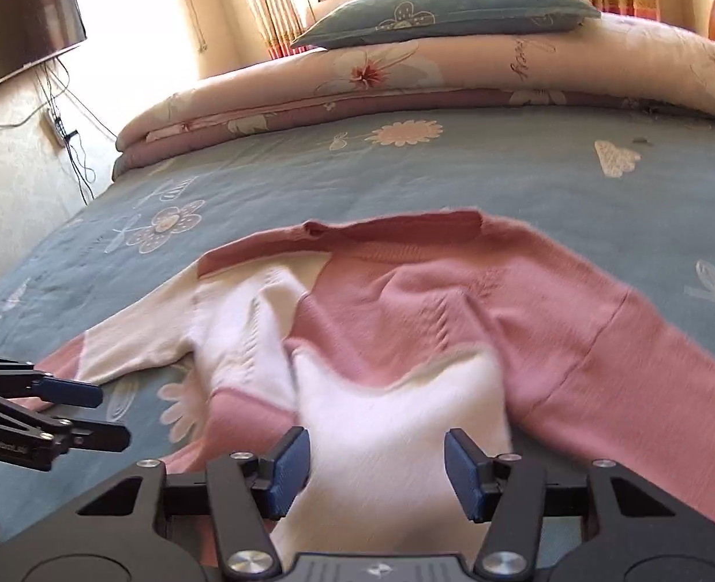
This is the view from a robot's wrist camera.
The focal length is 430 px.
Comparing how far the spot at pixel <596, 39> and the spot at pixel <371, 77> are from the camera, the nearer is the spot at pixel <596, 39>.
The folded quilt at <452, 86> lies at roughly 82 cm from the camera.
The range from the camera to the spot at pixel <620, 117> is 67 cm.
